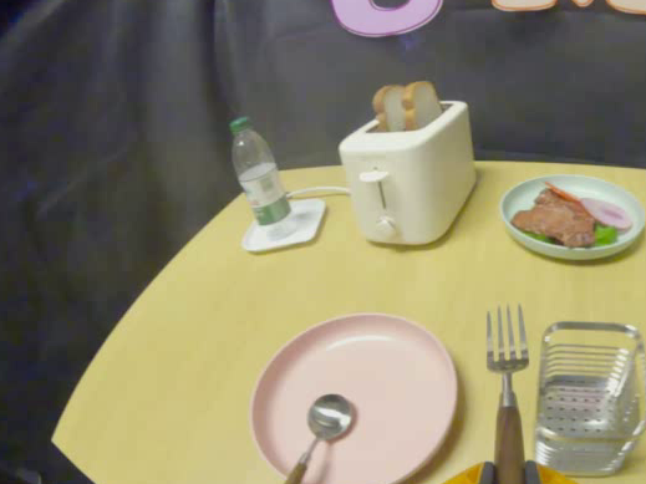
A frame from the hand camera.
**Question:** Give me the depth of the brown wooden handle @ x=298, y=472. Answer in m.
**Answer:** 0.292 m

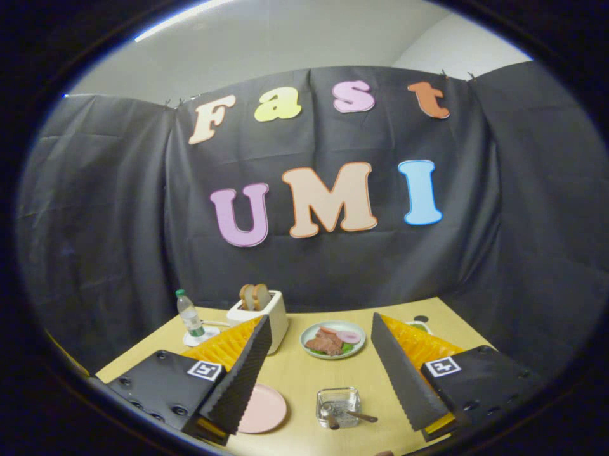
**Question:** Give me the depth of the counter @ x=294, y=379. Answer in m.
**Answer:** 0.403 m

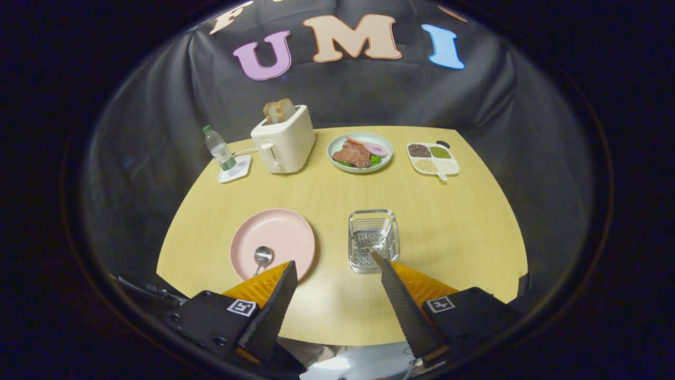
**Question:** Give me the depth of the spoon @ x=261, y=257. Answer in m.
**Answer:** 0.323 m

